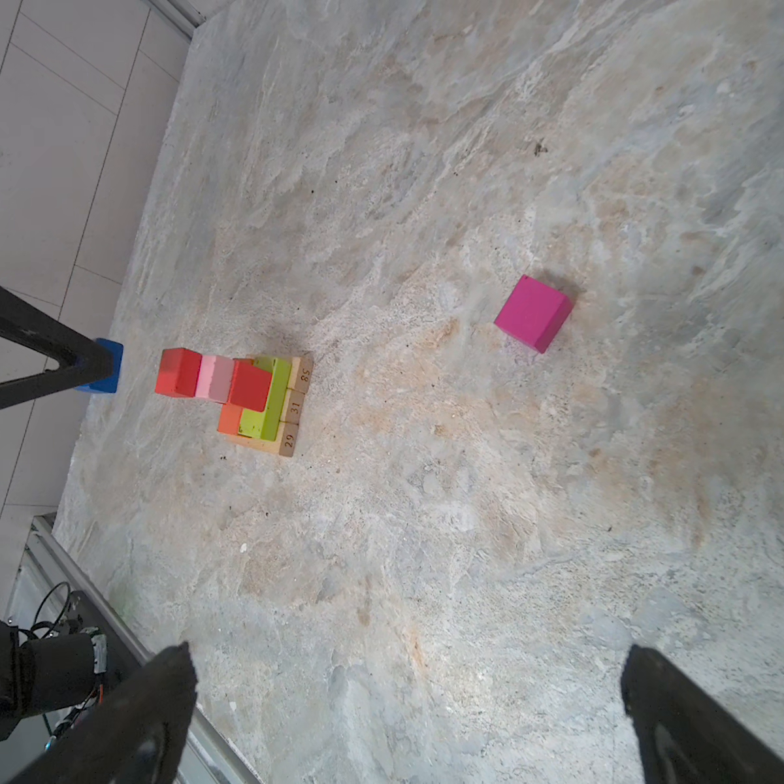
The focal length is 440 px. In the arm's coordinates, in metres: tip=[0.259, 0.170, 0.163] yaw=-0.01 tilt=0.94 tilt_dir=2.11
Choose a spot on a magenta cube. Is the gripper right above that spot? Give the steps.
Magenta cube: at (530, 319)
Going straight down, the gripper lands at: (579, 611)
Error right in the image ≈ -0.005 m
Error up in the image ≈ 0.139 m
Image right, in the arm's axes = (cos(yaw), sin(yaw)) = (cos(-0.01), sin(-0.01)) = (1.000, -0.010)
Image up, in the arm's axes = (-sin(yaw), cos(yaw)) = (0.010, 1.000)
Move = error right × image right + error up × image up = -0.005 × (1.000, -0.010) + 0.139 × (0.010, 1.000) = (-0.004, 0.139) m
New position = tip + move = (0.259, 0.170) + (-0.004, 0.139) = (0.255, 0.309) m
Distance to move = √((-0.004)² + 0.139²) = 0.139 m
Lined up (within 0.02 m)? 0.139 ≥ 0.02, so no
